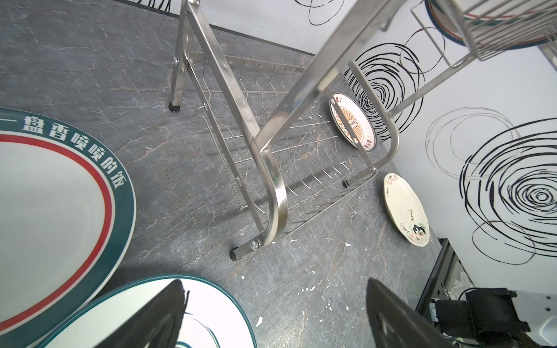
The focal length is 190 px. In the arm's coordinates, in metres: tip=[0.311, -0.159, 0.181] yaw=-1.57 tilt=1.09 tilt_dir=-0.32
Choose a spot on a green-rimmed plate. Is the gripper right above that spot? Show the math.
Green-rimmed plate: pixel (60, 196)
Spot straight below the gripper: (199, 295)
Offset right in the picture ≈ -0.145 m
Offset up in the picture ≈ 0.080 m
Picture right, in the arm's axes = (cos(yaw), sin(yaw)) = (cos(-1.57), sin(-1.57)) = (0.001, -1.000)
Picture up, in the arm's axes = (-sin(yaw), cos(yaw)) = (1.000, 0.001)
Move = offset right · picture right + offset up · picture up = -0.145 · (0.001, -1.000) + 0.080 · (1.000, 0.001) = (0.080, 0.145) m
New position = tip + move = (0.311, -0.159) + (0.080, 0.145) = (0.391, -0.014) m
Length of the move = √(0.080² + 0.145²) = 0.166 m
Lined up (within 0.02 m)? 0.166 ≥ 0.02, so no
